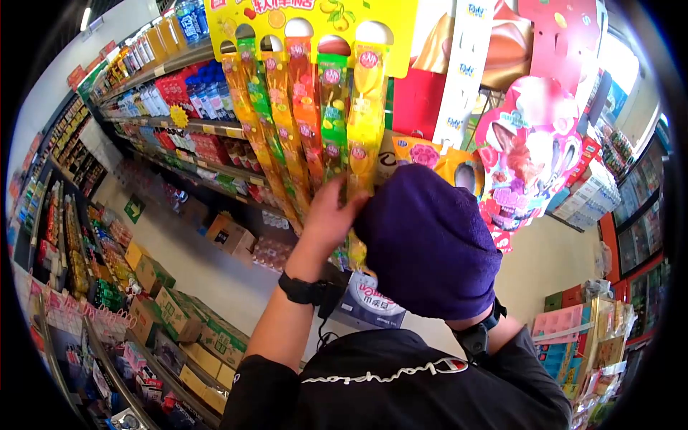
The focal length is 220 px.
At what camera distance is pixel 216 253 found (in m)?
1.329

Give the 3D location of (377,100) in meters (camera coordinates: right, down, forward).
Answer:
(0.040, -0.122, 0.232)

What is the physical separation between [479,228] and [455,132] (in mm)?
139

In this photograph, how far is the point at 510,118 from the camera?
185 millimetres

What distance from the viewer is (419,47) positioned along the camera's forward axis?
188 millimetres

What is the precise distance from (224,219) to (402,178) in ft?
4.720

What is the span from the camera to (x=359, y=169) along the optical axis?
323 mm

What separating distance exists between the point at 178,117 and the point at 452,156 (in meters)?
1.056

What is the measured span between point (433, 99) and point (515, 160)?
13.4 centimetres

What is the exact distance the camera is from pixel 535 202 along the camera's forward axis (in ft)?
0.756

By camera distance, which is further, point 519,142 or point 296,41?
point 296,41

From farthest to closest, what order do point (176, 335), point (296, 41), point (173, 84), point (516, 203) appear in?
point (176, 335)
point (173, 84)
point (516, 203)
point (296, 41)

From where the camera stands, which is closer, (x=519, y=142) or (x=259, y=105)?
(x=519, y=142)

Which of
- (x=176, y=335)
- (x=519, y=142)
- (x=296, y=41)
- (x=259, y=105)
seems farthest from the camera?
(x=176, y=335)

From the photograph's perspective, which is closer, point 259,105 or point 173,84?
point 259,105

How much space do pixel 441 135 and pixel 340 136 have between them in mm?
151

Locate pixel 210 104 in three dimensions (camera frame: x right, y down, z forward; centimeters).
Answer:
(-44.8, -34.1, 58.3)

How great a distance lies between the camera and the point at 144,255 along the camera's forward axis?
128.1cm

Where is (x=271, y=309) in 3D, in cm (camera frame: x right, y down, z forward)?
(-10.9, 15.9, 29.8)

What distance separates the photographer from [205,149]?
91.2 cm

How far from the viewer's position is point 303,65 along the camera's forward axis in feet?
0.771

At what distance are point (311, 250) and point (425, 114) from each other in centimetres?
25.4

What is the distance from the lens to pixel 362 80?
0.720 ft
